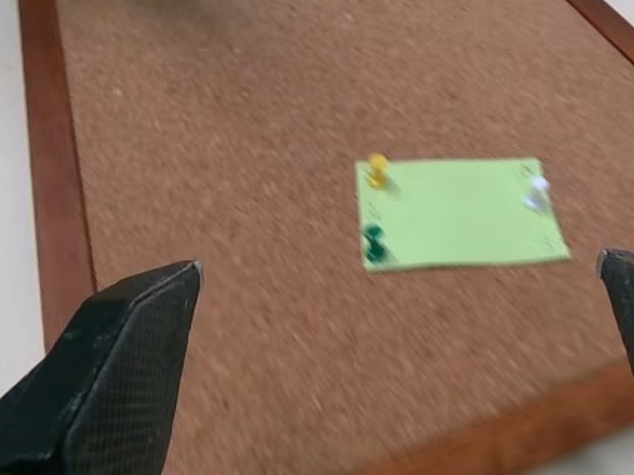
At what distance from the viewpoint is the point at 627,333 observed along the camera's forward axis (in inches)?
3.60

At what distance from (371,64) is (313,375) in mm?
152

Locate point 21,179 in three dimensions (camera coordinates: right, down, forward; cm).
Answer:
(-11.3, -2.2, 22.9)

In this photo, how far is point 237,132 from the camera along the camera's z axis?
9.58 inches

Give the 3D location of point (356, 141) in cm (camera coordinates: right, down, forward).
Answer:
(1.6, -4.0, 24.0)

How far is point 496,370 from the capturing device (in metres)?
0.184

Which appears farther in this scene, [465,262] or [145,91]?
[145,91]

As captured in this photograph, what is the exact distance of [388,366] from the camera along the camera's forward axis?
7.28 inches

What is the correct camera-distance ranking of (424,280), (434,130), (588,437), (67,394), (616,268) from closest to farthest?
(67,394)
(616,268)
(588,437)
(424,280)
(434,130)

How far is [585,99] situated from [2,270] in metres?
0.245

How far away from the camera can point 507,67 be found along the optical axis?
267 mm

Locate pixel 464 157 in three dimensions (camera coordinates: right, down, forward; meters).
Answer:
(0.060, -0.033, 0.235)

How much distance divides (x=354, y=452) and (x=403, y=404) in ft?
0.067

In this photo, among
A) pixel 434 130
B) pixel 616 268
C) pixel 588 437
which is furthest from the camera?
pixel 434 130

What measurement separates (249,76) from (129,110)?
0.054 m

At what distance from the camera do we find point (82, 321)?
7.6cm

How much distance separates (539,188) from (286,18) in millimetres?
151

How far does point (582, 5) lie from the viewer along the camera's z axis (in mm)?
293

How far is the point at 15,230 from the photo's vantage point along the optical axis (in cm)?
21.5

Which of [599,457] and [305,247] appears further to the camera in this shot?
[305,247]

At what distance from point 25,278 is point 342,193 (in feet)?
0.377

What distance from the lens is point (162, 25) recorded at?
285 mm
